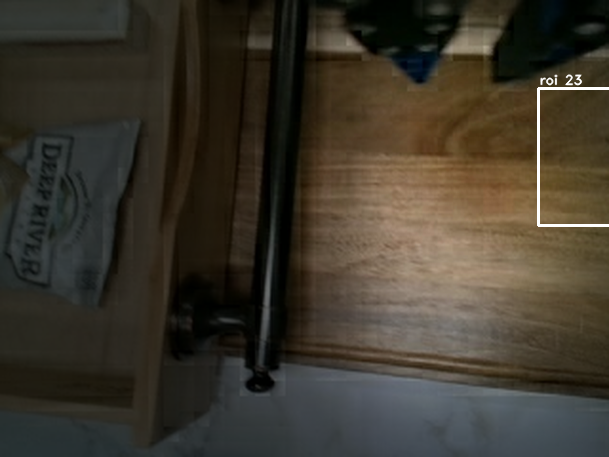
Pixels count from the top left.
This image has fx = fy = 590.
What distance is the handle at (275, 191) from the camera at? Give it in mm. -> 345 millimeters.
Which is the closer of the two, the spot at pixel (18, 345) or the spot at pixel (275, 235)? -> The spot at pixel (275, 235).
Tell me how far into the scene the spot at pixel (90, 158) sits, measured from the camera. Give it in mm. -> 407 millimeters.
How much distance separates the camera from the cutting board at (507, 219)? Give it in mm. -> 380 millimeters.
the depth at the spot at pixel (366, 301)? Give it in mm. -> 396 millimeters.
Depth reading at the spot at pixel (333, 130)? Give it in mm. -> 413 millimeters.
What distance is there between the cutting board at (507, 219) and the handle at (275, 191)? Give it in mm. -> 156 millimeters.
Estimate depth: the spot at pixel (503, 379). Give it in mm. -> 372 millimeters.
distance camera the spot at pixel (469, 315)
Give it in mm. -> 380 millimeters.
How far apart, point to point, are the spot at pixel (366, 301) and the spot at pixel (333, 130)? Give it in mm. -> 122 millimeters.
